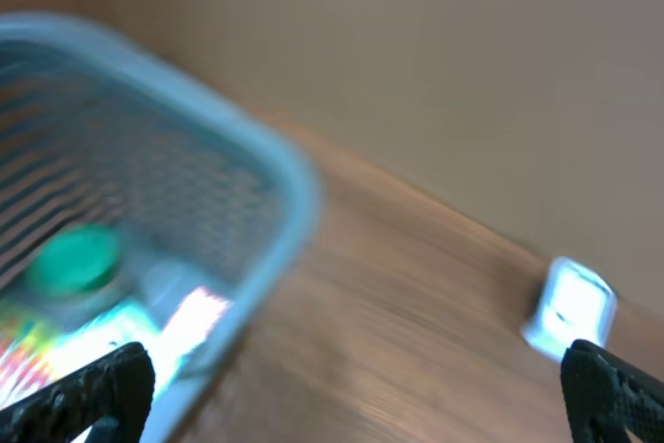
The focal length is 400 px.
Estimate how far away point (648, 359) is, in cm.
65.1
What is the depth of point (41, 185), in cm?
39.9
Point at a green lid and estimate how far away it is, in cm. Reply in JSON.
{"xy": [76, 261], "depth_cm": 38.4}
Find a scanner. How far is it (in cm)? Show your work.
Location: (571, 307)
Endpoints: (554, 360), (591, 271)
Apparent size = √((591 - 554)² + (360 - 271)²) = 96 px
Real size ≈ 14.9 cm
Distance from the camera = focal length · real size / apparent size = 400 · 14.9 / 96 = 62.1 cm
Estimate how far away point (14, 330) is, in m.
0.41
